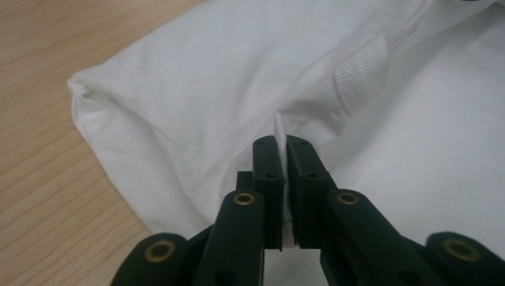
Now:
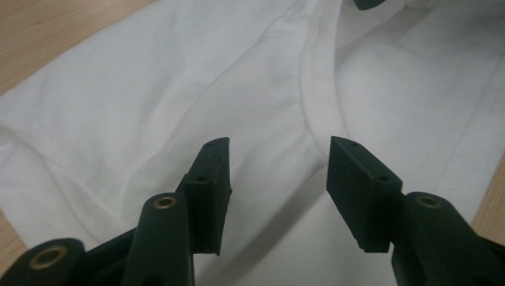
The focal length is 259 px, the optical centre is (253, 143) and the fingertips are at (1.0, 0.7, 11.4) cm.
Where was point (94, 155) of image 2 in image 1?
[196, 130]
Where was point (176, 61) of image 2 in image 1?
[269, 42]
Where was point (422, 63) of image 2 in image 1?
out of view
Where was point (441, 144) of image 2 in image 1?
out of view
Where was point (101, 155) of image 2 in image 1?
[202, 130]
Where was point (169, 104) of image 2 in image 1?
[264, 84]
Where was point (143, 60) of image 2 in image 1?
[236, 39]
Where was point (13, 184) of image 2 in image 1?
[115, 148]
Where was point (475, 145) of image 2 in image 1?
out of view
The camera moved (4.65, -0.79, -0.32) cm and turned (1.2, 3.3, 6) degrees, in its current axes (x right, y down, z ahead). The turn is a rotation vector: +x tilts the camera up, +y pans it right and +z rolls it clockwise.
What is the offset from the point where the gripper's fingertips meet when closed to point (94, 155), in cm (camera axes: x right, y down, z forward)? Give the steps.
In image 1: (196, 130)
Lens distortion: small
Without the rotation = (196, 130) rotated by (-1.2, -3.3, -6) degrees = (179, 142)
Shift in x = 179 − 94 = 85 px
Pixels from centre = 179 − 253 = -74 px
Depth = (focal length × move right − pixels from centre × move ahead) / shift = (259 × 4.65 − (-74) × (-0.32)) / 85 = (1204.35 − 23.68) / 85 = 1180.67 / 85 = 13.9 cm
Right of the camera = (x − centre x) × depth / focal length = (94 − 253) × 13.9 / 259 = -8.5 cm
Down from the camera = (y − centre y) × depth / focal length = (155 − 143) × 13.9 / 259 = 0.6 cm
From the fingertips = (right, down, depth) − fingertips = (-8.5, 0.6, 13.9) − (1.0, 0.7, 11.4) = (-9.5, -0.1, 2.5) cm
Between the fingers? no
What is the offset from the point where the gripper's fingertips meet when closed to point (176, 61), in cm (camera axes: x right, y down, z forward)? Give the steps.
In image 1: (269, 42)
Lens distortion: small
Without the rotation = (269, 42) rotated by (-1.2, -3.3, -6) degrees = (244, 48)
Shift in x = 244 − 176 = 68 px
Pixels from centre = 244 − 253 = -9 px
Depth = (focal length × move right − pixels from centre × move ahead) / shift = (259 × 4.65 − (-9) × (-0.32)) / 68 = (1204.35 − 2.88) / 68 = 1201.47 / 68 = 17.7 cm
Right of the camera = (x − centre x) × depth / focal length = (176 − 253) × 17.7 / 259 = -5.3 cm
Down from the camera = (y − centre y) × depth / focal length = (61 − 143) × 17.7 / 259 = -5.6 cm
From the fingertips = (right, down, depth) − fingertips = (-5.3, -5.6, 17.7) − (1.0, 0.7, 11.4) = (-6.3, -6.3, 6.3) cm
Between the fingers? no
